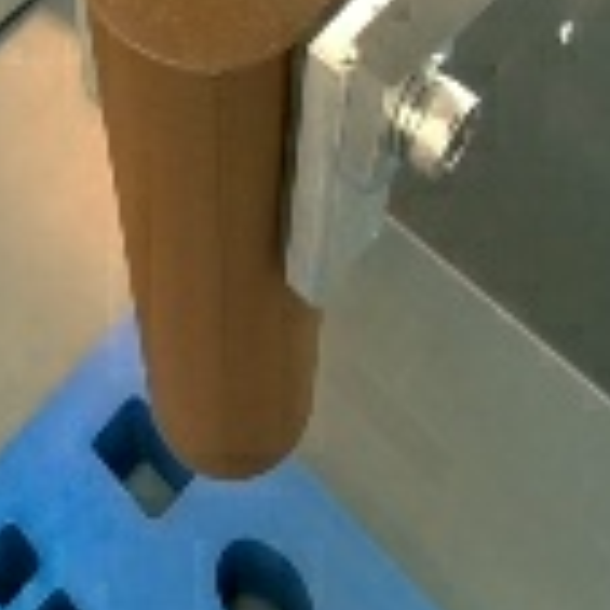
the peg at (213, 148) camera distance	11.9 centimeters
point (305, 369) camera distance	17.2 centimeters
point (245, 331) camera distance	15.1 centimeters
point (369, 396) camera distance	44.8 centimeters
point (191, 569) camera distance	34.7 centimeters
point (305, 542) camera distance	35.6 centimeters
